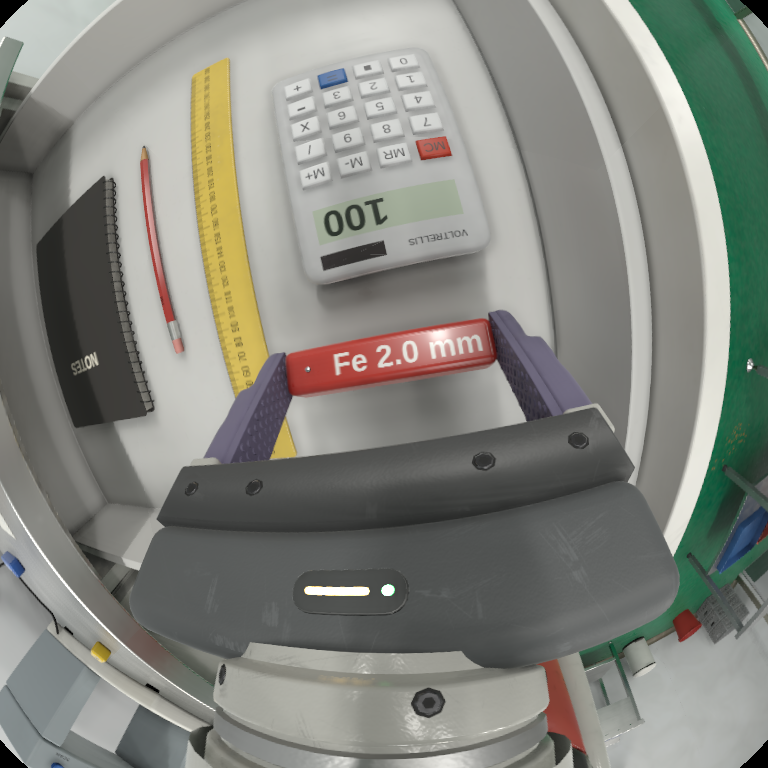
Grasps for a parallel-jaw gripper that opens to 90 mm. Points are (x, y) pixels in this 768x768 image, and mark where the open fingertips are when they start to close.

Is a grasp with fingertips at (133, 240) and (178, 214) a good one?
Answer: Yes

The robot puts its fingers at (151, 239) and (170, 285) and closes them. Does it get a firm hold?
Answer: No

